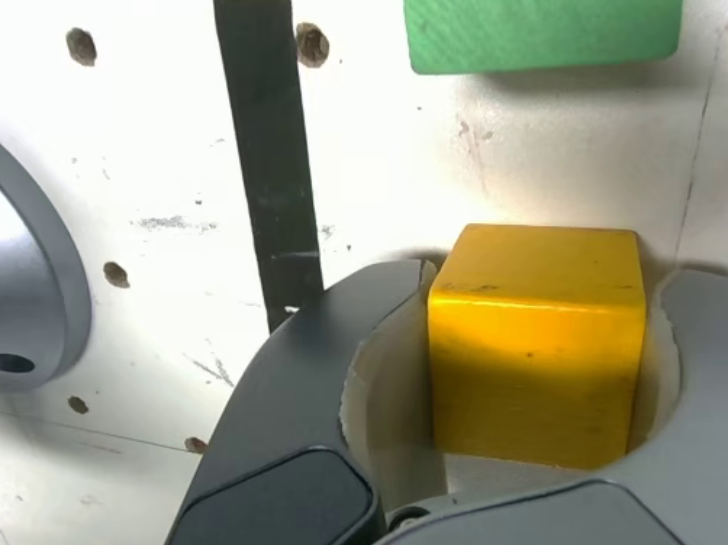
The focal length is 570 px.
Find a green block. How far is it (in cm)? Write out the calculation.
Location: (543, 18)
Edges: (405, 23), (680, 23)
Apparent span = 680 - 405 = 275 px
Real span: about 4.0 cm
Distance from the camera = focal length * real span / apparent span = 570 * 4.0 / 275 = 8.3 cm
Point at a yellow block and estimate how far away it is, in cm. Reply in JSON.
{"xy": [537, 364], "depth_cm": 10.9}
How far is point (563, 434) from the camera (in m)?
0.115
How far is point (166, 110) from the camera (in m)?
0.147
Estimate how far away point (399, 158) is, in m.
0.138
